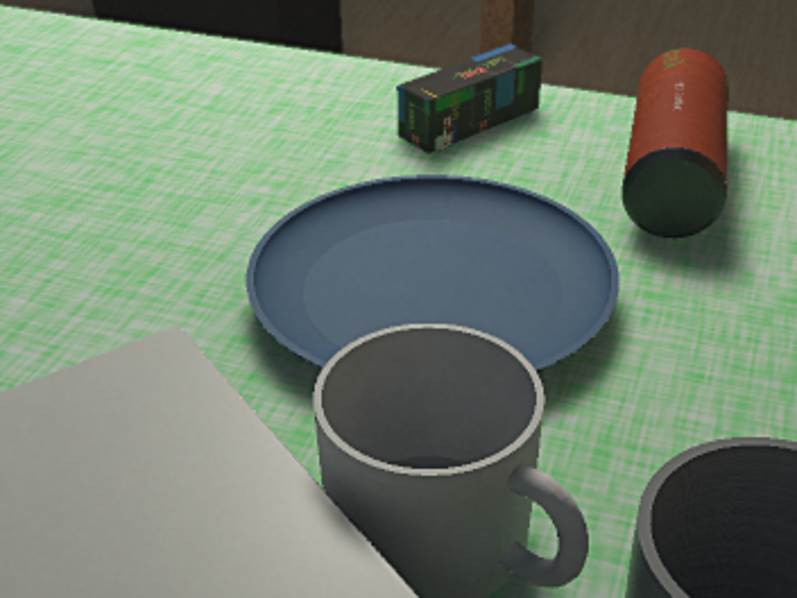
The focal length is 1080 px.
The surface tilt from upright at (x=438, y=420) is 2°.
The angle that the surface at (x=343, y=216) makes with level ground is 24°.
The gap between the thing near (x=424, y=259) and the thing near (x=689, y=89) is 2.5 cm.
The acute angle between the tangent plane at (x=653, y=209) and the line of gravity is 0°.
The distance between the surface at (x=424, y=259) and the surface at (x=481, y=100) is 15.0 cm.
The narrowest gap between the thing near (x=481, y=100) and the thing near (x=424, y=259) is 5.3 cm.
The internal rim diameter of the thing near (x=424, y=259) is 17.2 cm.
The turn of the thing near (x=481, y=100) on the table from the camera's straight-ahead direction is 51°.
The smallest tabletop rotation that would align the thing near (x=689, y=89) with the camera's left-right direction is 76°.
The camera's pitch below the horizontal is 36°.
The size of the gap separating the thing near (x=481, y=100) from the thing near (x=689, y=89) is 6.1 cm.
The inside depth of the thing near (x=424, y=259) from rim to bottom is 1.2 cm.
